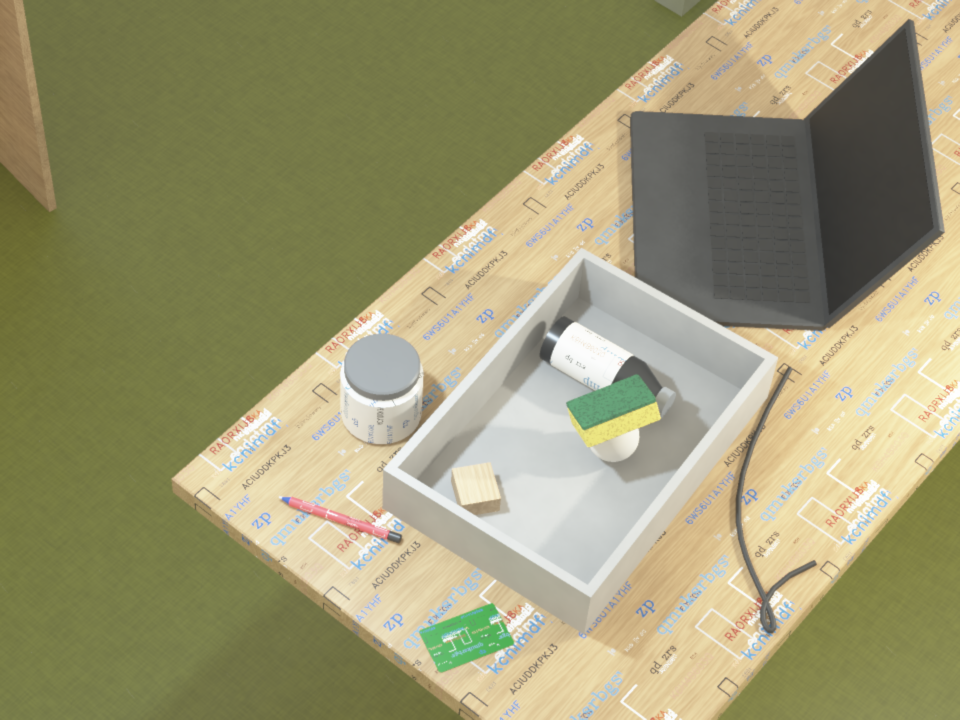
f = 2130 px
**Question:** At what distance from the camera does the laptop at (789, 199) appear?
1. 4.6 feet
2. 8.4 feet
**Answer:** 2. 8.4 feet

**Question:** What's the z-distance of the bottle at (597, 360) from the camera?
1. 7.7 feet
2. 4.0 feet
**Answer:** 1. 7.7 feet

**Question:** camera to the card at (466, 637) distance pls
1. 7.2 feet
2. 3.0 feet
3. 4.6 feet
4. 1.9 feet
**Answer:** 1. 7.2 feet

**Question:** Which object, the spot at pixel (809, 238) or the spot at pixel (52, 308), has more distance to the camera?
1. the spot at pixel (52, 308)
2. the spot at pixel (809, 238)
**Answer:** 1. the spot at pixel (52, 308)

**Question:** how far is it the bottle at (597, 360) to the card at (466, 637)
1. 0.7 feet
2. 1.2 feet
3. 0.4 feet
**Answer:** 2. 1.2 feet

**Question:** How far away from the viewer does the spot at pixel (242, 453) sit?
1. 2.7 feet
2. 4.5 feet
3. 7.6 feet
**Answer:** 3. 7.6 feet

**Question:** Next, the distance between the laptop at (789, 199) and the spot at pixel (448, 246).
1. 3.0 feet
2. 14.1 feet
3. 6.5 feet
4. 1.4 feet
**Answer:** 4. 1.4 feet

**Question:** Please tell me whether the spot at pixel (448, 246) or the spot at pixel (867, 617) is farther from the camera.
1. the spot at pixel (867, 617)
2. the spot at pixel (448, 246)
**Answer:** 1. the spot at pixel (867, 617)

